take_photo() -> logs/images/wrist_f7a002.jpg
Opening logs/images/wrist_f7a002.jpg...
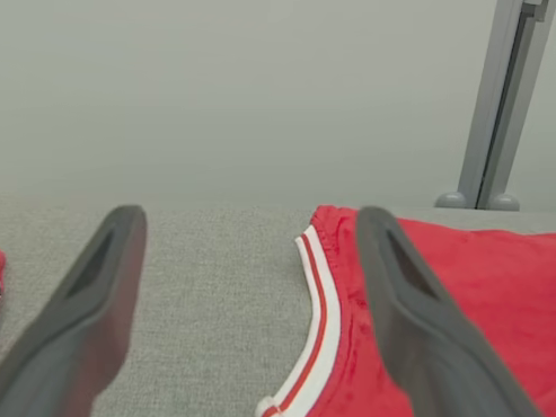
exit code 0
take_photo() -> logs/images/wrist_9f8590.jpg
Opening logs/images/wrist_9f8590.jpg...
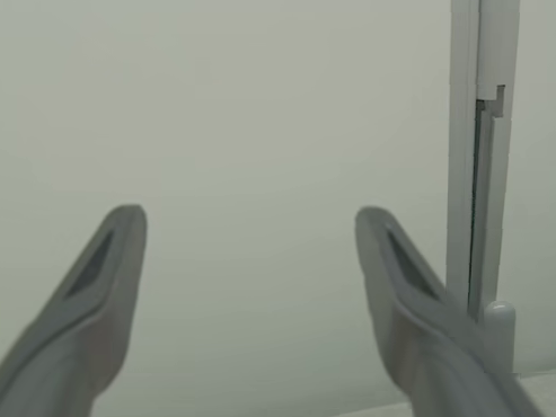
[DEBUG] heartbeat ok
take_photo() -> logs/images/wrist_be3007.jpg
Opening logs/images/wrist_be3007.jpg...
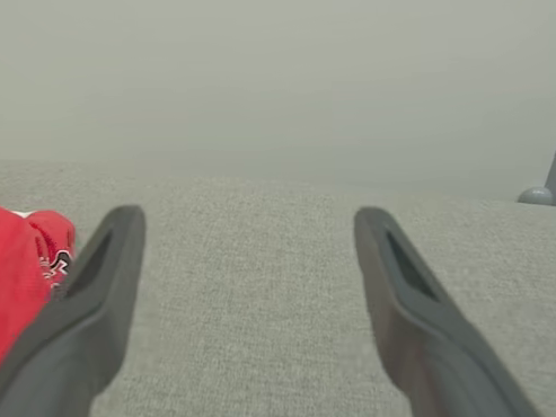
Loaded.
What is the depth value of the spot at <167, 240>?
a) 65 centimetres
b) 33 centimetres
b

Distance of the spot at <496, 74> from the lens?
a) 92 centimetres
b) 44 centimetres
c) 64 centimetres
c

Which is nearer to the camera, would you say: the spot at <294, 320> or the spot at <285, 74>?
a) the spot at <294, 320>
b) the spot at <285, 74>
a

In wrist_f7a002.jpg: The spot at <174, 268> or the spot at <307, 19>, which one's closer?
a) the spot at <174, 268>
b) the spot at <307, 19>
a

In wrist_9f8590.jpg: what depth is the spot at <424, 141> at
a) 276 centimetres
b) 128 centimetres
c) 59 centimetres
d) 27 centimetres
c

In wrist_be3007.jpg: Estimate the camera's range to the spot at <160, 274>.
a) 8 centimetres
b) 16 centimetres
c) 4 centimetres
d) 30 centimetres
d

